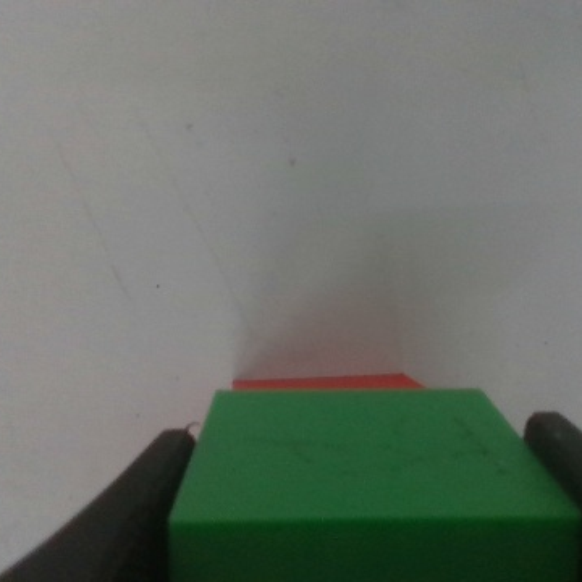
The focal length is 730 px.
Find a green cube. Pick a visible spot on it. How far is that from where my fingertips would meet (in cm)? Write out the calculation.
Where the fingertips would meet: at (368, 470), depth ~ 11.9 cm
Green cube: at (364, 485), depth ~ 10.3 cm
Ahead = object depth - fingertip depth = 10.3 - 11.9 = -1.6 cm
Right of the fingertips ~ -0.1 cm
Down from the fingertips ~ -0.2 cm
Total distance = sqrt(ahead**2 + right**2 + down**2) = sqrt((-1.6)**2 + (-0.1)**2 + (-0.2)**2) = 1.6 cm
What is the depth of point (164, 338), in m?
0.199
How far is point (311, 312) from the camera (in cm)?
20.3
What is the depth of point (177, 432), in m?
0.114
